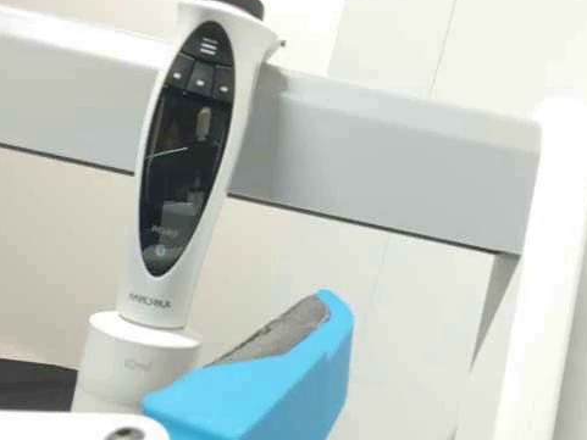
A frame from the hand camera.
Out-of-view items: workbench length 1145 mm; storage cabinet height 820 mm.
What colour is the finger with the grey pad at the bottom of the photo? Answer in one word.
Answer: Blue
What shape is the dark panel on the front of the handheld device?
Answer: A long, narrow oval
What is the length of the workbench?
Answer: The workbench is 1145 mm long.
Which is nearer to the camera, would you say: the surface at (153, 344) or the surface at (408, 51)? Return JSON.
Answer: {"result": "surface at (153, 344)"}
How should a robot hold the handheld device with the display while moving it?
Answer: Gently by its body, kept upright
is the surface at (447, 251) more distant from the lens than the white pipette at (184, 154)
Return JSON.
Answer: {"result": true}
